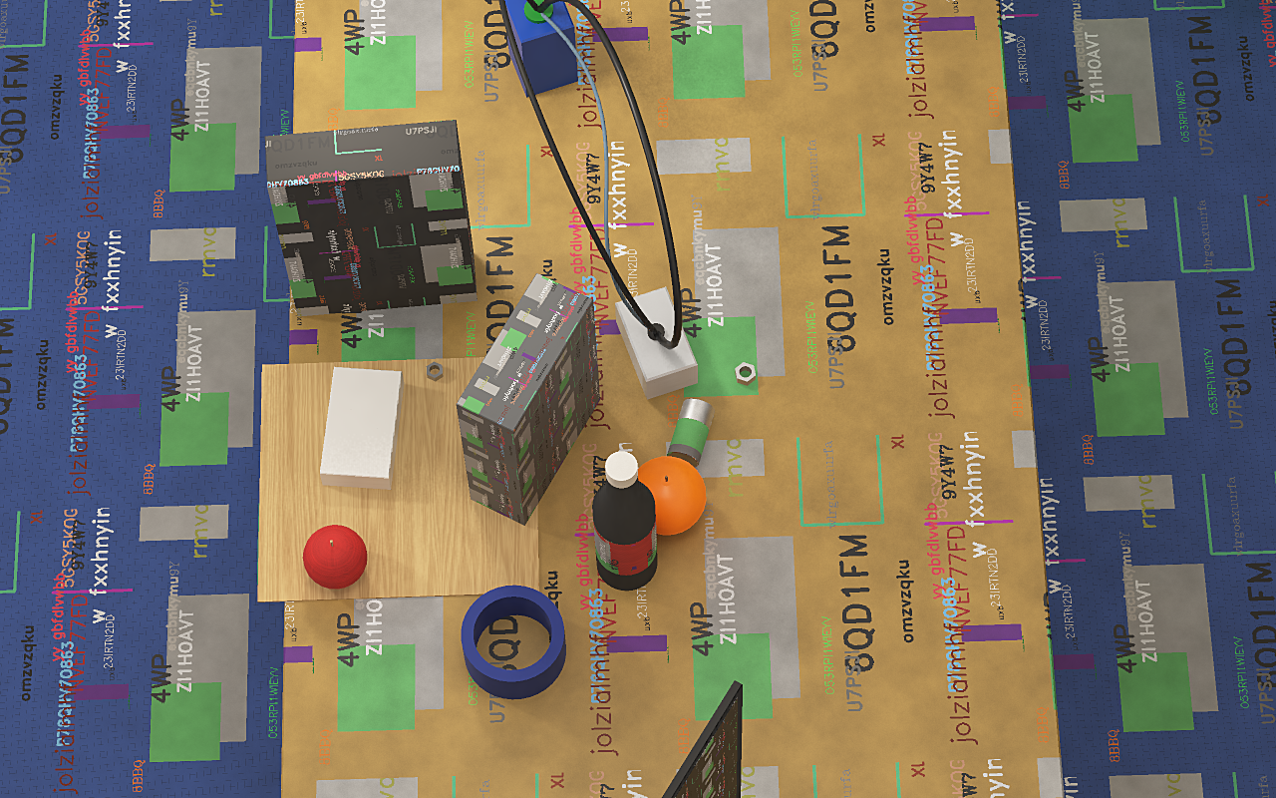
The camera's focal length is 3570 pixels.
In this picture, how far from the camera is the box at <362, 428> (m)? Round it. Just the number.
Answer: 3.6
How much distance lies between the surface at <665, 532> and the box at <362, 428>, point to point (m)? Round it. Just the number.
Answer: 0.3
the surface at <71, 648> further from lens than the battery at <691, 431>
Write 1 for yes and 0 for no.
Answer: 1
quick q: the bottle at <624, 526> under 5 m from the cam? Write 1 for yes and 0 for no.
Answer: 1
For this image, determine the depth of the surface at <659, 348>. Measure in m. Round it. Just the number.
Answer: 3.6
